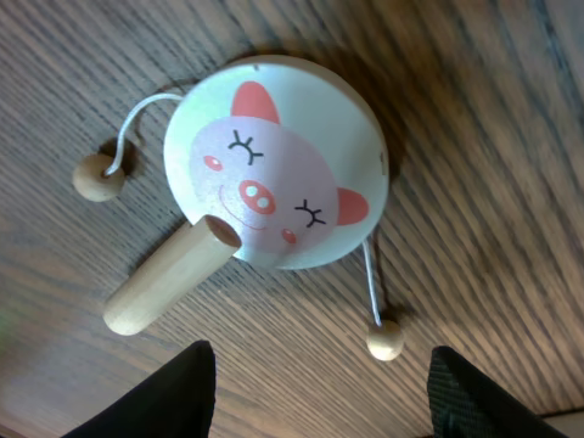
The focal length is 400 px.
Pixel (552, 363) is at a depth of 11.6 cm.
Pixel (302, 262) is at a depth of 9.8 cm.
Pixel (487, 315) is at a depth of 11.0 cm.
